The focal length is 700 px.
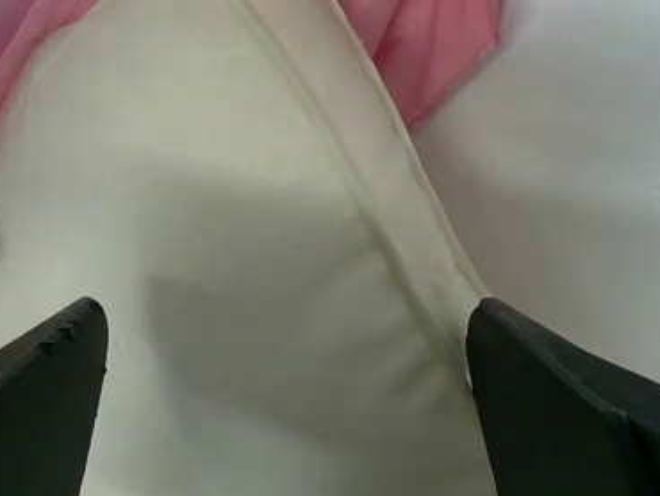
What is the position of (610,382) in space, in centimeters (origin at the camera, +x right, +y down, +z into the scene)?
(3.8, 1.8, 9.9)

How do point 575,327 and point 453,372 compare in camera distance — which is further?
point 575,327

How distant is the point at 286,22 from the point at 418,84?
2.31 inches

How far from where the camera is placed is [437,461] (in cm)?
15.6

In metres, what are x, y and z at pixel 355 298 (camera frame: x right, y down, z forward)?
(0.006, 0.011, 0.158)

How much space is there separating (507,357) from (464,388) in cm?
3.1

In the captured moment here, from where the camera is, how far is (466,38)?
8.18 inches

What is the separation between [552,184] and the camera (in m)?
0.217

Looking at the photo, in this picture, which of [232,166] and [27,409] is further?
[232,166]

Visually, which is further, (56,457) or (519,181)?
(519,181)

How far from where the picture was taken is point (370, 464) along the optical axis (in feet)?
0.528

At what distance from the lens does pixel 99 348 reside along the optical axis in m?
0.141

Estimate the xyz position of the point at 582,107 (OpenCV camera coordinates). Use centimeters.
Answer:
(7.5, -4.2, 21.0)

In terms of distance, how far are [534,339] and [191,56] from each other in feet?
0.358

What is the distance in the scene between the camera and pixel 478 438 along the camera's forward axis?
0.153 metres

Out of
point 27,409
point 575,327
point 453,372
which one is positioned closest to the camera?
point 27,409

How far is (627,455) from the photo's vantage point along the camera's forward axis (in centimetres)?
8.2

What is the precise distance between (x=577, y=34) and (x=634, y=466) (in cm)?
16.1

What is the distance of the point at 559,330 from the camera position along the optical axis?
22.1cm

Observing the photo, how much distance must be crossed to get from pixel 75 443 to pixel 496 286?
0.476 ft

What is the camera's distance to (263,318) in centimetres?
16.9

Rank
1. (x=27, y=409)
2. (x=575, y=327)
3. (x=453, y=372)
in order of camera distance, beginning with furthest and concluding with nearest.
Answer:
(x=575, y=327), (x=453, y=372), (x=27, y=409)

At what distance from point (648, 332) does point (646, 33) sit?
8.6 centimetres
